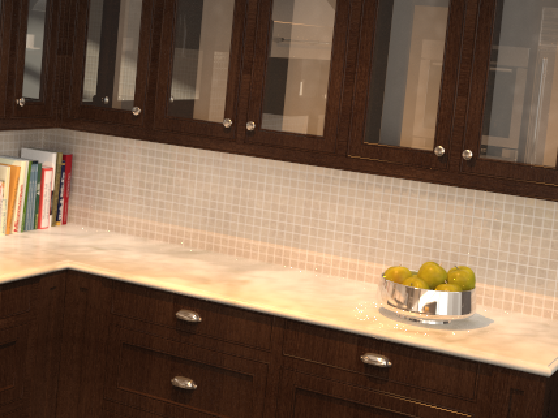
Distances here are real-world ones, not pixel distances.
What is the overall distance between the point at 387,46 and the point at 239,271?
99 centimetres

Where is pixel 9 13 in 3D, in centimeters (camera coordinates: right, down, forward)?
(-97, -71, 405)

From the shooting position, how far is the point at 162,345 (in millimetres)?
3960

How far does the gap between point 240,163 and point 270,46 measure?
59 centimetres

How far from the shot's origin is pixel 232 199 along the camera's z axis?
4.48 meters

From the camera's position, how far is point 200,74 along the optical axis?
4150 millimetres

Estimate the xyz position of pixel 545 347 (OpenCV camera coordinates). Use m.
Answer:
(0.80, 0.41, 3.61)

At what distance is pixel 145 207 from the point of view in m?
4.65

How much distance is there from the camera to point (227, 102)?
162 inches

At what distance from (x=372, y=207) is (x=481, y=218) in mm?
397

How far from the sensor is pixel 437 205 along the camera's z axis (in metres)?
4.13

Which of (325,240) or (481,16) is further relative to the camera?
(325,240)

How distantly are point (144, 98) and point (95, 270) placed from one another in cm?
69

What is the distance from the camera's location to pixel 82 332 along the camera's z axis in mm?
4101

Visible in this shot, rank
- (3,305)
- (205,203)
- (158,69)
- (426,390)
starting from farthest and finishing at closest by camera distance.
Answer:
(205,203), (158,69), (3,305), (426,390)

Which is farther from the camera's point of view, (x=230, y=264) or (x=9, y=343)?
(x=230, y=264)

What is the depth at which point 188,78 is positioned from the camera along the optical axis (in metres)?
4.17

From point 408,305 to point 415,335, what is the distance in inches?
5.0

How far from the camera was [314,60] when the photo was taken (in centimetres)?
395

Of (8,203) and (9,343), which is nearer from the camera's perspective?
(9,343)

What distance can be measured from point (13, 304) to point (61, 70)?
1017mm

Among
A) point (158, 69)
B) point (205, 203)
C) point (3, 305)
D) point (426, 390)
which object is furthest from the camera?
point (205, 203)

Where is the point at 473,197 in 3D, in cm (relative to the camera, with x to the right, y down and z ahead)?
(67, -4, 407)
